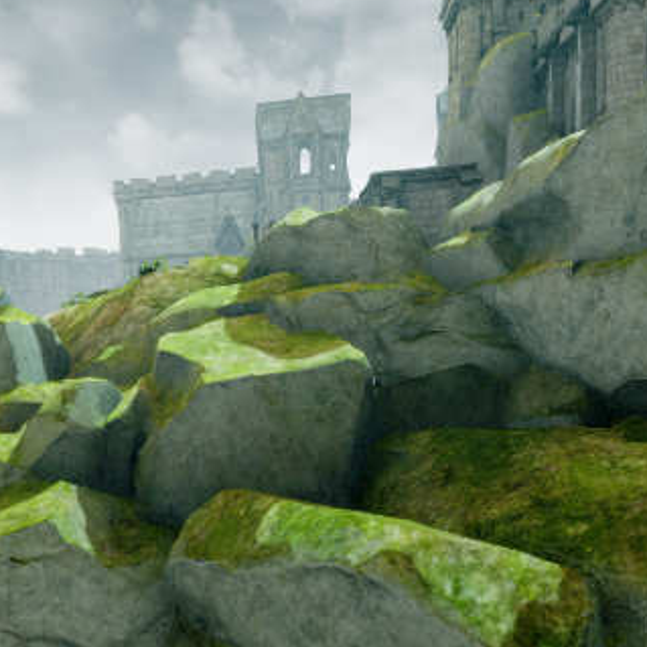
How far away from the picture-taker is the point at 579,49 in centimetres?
2556

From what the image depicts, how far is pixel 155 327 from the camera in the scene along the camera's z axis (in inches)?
658

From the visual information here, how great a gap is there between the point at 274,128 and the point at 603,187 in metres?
63.0

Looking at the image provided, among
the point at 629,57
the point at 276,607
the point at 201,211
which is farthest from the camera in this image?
the point at 201,211

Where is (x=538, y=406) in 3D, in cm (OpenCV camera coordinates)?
(416, 173, 1341)

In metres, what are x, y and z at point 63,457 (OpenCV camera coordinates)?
(-5.30, 2.73, 12.41)

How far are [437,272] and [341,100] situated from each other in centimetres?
6110

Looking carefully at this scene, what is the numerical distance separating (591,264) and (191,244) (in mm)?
59995

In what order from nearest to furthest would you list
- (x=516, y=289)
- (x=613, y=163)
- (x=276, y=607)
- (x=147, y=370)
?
(x=276, y=607) → (x=613, y=163) → (x=516, y=289) → (x=147, y=370)

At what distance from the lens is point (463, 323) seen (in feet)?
49.1

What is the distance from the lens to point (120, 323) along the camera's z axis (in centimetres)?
1766

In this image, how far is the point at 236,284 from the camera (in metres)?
18.0

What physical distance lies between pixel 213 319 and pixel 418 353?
5.23 metres

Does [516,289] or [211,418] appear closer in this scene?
[211,418]

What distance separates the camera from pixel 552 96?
93.1ft

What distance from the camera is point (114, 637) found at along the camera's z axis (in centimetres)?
1028

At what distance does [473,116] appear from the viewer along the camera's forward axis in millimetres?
32453

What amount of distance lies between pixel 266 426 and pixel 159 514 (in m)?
2.86

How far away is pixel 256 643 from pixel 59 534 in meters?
3.83

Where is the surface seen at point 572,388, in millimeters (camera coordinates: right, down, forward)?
(4693, 1337, 13157)

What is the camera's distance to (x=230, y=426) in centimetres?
1220

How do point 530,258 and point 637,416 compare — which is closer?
point 637,416
